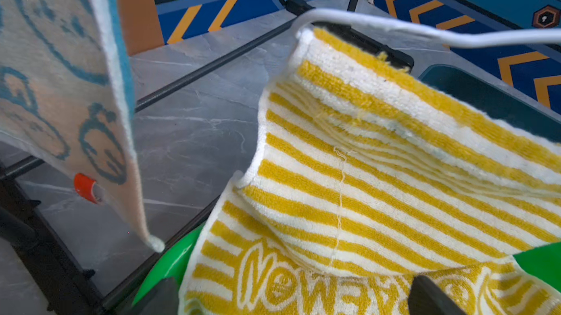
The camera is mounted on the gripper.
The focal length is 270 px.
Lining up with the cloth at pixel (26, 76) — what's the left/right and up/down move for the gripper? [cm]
Left 12.6 cm; up 5.5 cm.

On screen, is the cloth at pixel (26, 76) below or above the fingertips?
Above.

